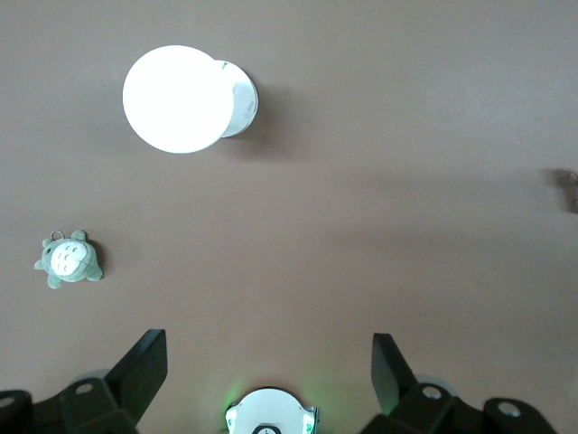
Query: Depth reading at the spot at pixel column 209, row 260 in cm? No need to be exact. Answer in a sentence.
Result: The depth of the spot at pixel column 209, row 260 is 66 centimetres.
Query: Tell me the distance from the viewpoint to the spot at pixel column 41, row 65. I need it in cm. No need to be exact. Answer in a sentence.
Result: The distance from the camera to the spot at pixel column 41, row 65 is 58 centimetres.
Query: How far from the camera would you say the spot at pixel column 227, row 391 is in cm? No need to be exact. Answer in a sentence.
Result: The camera's distance to the spot at pixel column 227, row 391 comes out to 74 centimetres.
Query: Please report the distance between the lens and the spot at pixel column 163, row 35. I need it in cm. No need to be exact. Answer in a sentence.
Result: From the lens, the spot at pixel column 163, row 35 is about 56 centimetres away.
